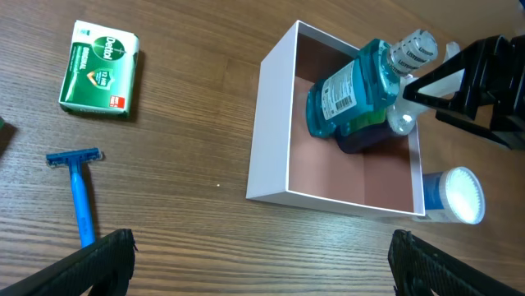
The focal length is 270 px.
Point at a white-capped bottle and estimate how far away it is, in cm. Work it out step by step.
Location: (455, 196)
Endpoints: (449, 222), (452, 169)
Span in the image = √((452 − 449)² + (222 − 169)²) = 53 px
Physical span ≈ 7.5 cm
Depth = focal length × physical span / span in the image = 270 × 7.5 / 53 = 38.2 cm
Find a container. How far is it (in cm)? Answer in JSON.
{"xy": [271, 131], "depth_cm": 28.6}
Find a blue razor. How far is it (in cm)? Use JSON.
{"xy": [79, 193], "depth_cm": 23.0}
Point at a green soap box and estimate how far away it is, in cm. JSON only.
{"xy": [100, 67], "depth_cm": 25.0}
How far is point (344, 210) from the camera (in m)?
0.311
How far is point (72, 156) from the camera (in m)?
0.236
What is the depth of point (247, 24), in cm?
37.7
